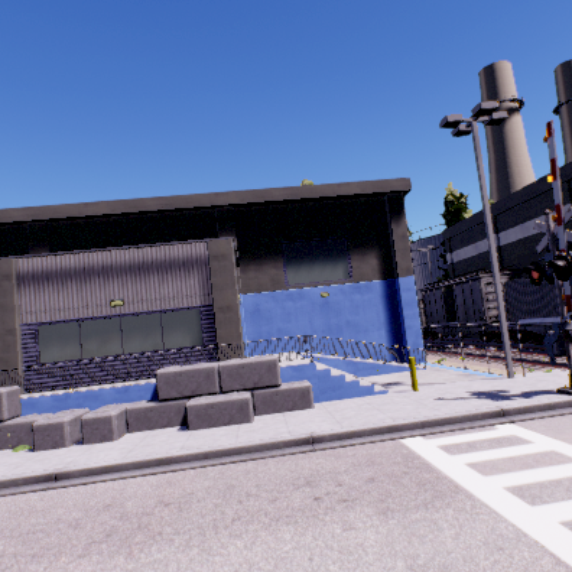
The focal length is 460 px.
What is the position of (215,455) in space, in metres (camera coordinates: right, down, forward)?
(-1.66, 4.08, 11.13)

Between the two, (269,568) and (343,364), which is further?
(343,364)

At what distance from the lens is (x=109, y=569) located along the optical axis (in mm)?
6303

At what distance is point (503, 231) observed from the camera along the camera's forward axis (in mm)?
36394

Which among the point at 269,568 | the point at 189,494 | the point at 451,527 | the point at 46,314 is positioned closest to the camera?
the point at 269,568

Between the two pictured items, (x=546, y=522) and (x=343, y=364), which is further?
(x=343, y=364)

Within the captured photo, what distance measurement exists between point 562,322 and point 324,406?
7591 mm

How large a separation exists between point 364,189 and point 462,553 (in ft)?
74.9

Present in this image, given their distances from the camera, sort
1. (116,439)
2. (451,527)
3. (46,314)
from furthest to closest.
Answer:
(46,314), (116,439), (451,527)

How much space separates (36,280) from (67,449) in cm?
720

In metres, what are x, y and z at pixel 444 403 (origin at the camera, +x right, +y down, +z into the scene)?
(4.67, 3.47, 13.35)

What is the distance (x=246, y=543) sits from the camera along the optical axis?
21.5 ft

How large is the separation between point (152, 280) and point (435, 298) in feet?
89.5

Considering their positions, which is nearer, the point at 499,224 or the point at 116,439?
the point at 116,439

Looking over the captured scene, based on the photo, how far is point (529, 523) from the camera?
6.03 m

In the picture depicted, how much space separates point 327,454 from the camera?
10.5 meters

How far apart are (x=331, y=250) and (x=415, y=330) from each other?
263 inches

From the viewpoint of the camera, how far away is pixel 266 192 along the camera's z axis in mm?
26060

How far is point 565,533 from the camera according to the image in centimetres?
564

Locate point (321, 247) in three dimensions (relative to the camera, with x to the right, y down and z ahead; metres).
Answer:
(2.13, -2.22, 27.10)

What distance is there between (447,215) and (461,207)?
1777 mm

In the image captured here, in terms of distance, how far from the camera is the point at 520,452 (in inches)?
352

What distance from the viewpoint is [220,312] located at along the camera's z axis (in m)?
17.8
